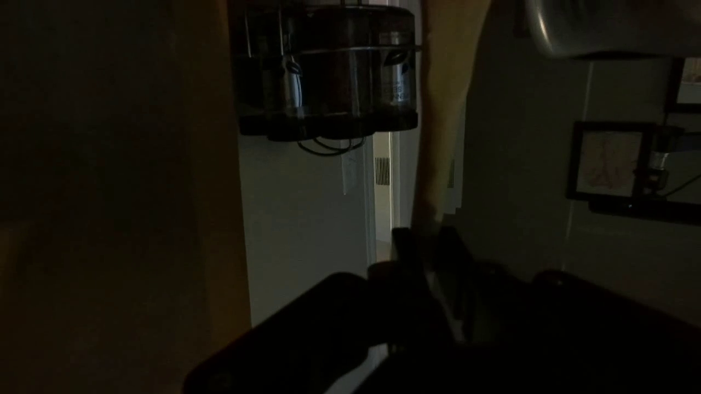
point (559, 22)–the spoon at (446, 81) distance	6.1 inches
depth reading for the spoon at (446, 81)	5.0 inches
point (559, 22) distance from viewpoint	9.2 inches
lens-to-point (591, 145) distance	78.8 inches
